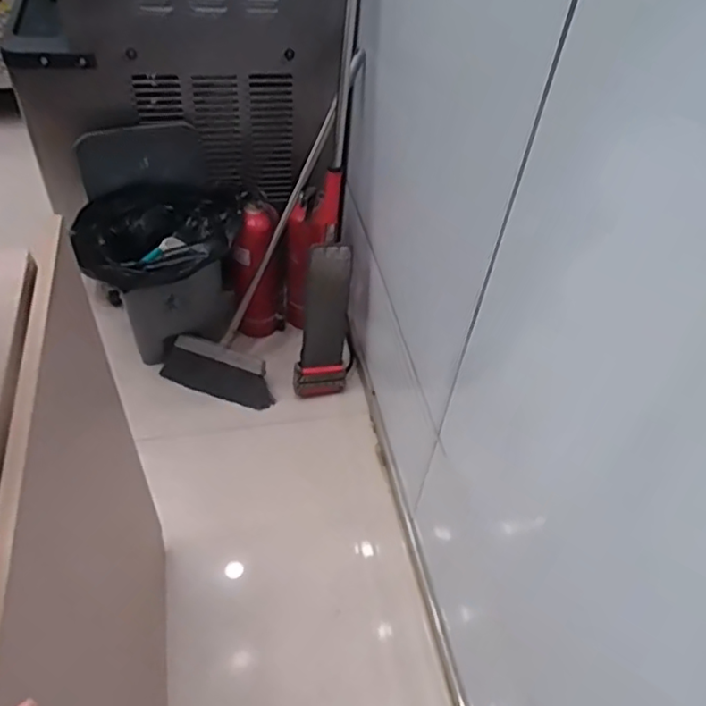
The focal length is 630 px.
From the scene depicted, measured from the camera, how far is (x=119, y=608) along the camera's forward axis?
1.178 metres

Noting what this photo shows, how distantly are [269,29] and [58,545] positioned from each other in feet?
3.762

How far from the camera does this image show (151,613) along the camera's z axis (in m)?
1.260

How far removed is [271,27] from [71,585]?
1208 mm

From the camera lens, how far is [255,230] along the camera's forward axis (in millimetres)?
1574

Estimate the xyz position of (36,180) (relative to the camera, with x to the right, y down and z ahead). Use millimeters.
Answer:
(-855, -465, 1721)

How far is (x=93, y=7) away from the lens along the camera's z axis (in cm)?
132.9

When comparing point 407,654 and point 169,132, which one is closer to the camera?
point 407,654

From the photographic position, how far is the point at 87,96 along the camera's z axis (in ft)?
4.781

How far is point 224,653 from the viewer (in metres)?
1.317

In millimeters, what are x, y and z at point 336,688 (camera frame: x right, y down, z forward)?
(-34, 680, 1255)

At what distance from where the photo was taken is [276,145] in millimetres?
1575

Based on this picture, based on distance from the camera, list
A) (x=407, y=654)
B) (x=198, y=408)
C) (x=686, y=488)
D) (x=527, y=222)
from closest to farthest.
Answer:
1. (x=527, y=222)
2. (x=686, y=488)
3. (x=407, y=654)
4. (x=198, y=408)

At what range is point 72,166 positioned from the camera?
1.626 metres

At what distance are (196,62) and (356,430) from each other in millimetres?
937

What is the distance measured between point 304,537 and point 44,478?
64.5 cm

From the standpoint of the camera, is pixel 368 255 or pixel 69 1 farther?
pixel 368 255

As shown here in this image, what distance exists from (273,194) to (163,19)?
454 mm

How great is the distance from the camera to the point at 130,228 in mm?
1554

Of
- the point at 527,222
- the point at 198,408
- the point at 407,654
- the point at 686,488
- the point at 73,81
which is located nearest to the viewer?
the point at 527,222

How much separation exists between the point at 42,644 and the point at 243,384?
0.795 meters

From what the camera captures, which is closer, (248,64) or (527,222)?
(527,222)

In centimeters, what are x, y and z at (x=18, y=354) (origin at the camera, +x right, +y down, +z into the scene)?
(-33.2, 0.2, 62.7)
